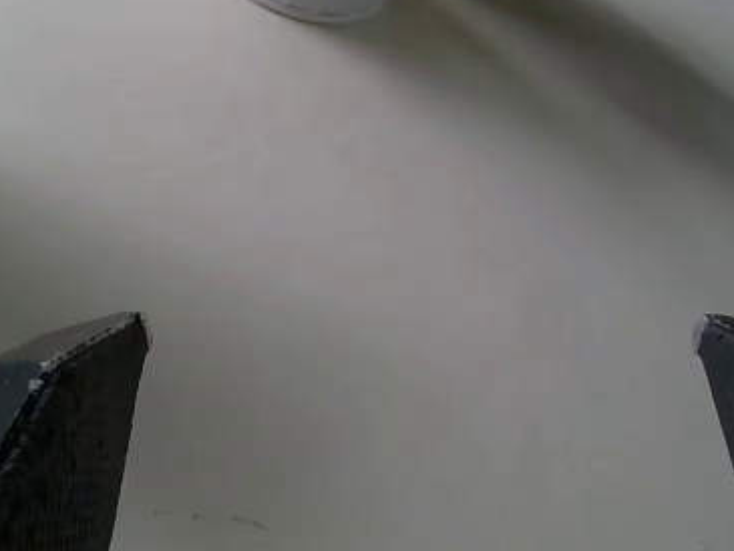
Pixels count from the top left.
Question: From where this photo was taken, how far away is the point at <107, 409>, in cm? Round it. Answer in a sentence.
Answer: In this image, the depth of the point at <107, 409> is roughly 9 centimeters.

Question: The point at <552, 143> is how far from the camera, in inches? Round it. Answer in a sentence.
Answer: The distance from the camera to the point at <552, 143> is 11 inches.

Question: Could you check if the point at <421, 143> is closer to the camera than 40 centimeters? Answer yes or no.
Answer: Yes

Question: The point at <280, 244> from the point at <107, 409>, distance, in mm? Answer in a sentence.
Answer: The point at <107, 409> lies at a distance from the point at <280, 244> of about 120 millimeters.

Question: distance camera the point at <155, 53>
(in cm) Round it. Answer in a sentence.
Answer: The range from the camera to the point at <155, 53> is 22 centimeters.

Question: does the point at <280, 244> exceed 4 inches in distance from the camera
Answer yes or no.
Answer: Yes

